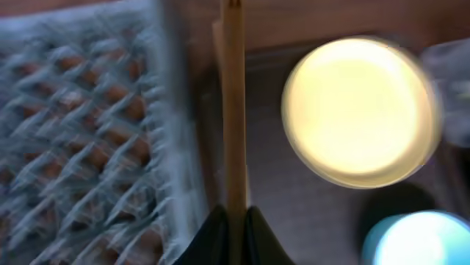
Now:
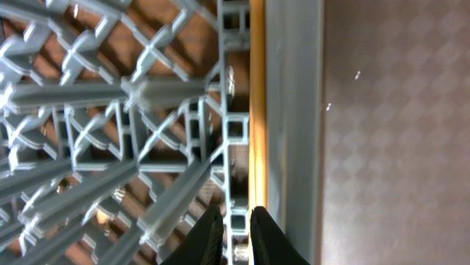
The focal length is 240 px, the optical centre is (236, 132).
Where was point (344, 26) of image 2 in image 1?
[215, 134]
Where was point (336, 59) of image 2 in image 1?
[214, 150]
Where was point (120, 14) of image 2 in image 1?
[96, 142]
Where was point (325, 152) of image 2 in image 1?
[219, 201]
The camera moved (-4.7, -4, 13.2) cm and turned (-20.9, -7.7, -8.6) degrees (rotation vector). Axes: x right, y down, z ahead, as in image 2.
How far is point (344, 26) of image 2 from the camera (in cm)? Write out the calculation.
In image 1: (215, 134)
Lens distortion: small
With the camera's turn undone = (215, 134) rotated by (20.9, 7.7, 8.6) degrees = (254, 42)
Disparity in x = 254 - 344 = -90 px
Pixels from centre = 254 - 236 = 18 px
Depth = (focal length * move right - pixels from centre * move ahead) / disparity = (240 * (-4.7) - 18 * 13.2) / (-90) = (-1128 - 237.6) / (-90) = -1365.6 / (-90) = 15.2 cm
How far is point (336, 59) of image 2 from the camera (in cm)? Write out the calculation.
In image 1: (214, 150)
Lens distortion: small
With the camera's turn undone = (214, 150) rotated by (20.9, 7.7, 8.6) degrees = (251, 60)
Disparity in x = 251 - 336 = -85 px
Pixels from centre = 251 - 236 = 15 px
Depth = (focal length * move right - pixels from centre * move ahead) / disparity = (240 * (-4.7) - 15 * 13.2) / (-85) = (-1128 - 198) / (-85) = -1326 / (-85) = 15.6 cm
